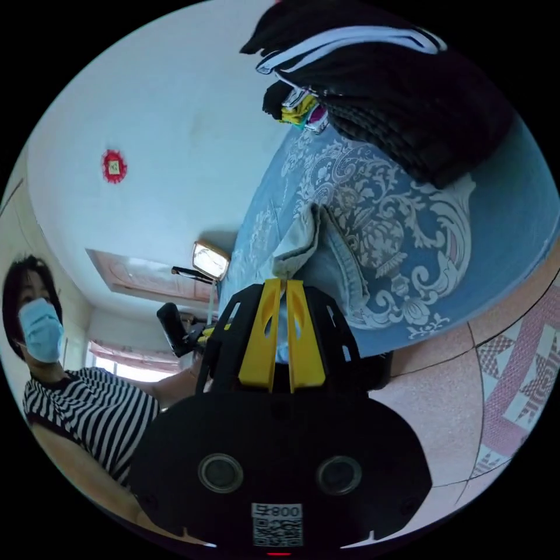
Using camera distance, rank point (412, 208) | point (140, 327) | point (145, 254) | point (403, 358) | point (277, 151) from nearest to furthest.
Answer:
point (412, 208) → point (403, 358) → point (277, 151) → point (145, 254) → point (140, 327)

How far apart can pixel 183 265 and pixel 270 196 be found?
1428 millimetres

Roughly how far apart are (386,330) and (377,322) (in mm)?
16

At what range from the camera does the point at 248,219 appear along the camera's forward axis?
1.069 metres

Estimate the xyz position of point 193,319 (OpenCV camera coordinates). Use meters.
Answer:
(-1.692, 0.661, 2.854)

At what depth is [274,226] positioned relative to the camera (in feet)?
1.961

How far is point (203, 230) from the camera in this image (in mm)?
1305

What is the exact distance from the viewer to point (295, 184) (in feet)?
1.593

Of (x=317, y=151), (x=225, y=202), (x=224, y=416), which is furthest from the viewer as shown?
(x=225, y=202)

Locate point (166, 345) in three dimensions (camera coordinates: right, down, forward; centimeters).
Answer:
(-276.4, 145.2, 319.9)

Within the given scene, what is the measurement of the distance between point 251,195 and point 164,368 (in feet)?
13.425

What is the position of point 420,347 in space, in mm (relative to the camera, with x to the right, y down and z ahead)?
(589, 264, 514)

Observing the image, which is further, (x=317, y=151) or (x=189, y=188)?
(x=189, y=188)

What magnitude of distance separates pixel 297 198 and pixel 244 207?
0.844 meters

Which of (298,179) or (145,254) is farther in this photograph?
(145,254)

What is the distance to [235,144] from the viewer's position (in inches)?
30.13

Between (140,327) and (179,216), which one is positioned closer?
(179,216)

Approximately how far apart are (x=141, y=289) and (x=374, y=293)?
131.61 inches

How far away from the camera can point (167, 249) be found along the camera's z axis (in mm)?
1443

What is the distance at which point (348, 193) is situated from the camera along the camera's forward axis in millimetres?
264

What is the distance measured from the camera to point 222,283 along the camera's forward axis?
1.690 meters

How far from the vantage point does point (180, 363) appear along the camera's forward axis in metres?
3.205

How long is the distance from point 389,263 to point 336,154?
309 millimetres
